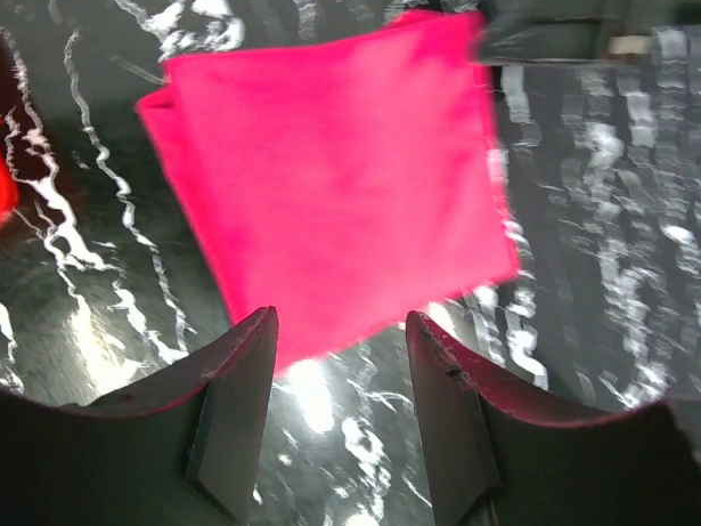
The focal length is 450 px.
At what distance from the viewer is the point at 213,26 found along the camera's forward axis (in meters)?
0.291

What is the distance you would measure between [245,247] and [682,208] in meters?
0.454

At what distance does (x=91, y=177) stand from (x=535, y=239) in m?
0.352

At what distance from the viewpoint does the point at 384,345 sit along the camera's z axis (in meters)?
0.355

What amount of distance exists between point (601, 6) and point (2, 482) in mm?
310

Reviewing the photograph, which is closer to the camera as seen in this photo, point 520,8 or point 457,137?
point 520,8

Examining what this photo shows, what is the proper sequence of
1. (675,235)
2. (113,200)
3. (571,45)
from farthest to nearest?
(675,235) → (113,200) → (571,45)

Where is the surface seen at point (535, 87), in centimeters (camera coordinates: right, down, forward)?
(16.1, -15.3, 38.5)

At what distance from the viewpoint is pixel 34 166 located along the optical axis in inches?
10.34

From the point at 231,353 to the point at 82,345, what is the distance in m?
0.232

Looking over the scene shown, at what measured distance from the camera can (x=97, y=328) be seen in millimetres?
282

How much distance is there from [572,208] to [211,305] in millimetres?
330

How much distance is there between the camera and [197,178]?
0.913ft

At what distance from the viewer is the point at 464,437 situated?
3.19 inches

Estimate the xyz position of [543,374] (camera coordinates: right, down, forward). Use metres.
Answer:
(0.181, 0.105, 0.417)

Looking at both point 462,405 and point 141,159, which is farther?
point 141,159

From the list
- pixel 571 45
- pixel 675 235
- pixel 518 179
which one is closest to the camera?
pixel 571 45

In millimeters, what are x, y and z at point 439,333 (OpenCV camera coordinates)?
(24, 19, 118)

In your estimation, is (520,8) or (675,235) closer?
(520,8)

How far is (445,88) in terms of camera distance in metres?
0.314

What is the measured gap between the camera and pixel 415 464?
37.6 centimetres

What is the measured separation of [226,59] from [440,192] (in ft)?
0.555

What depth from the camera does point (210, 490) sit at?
7.8cm
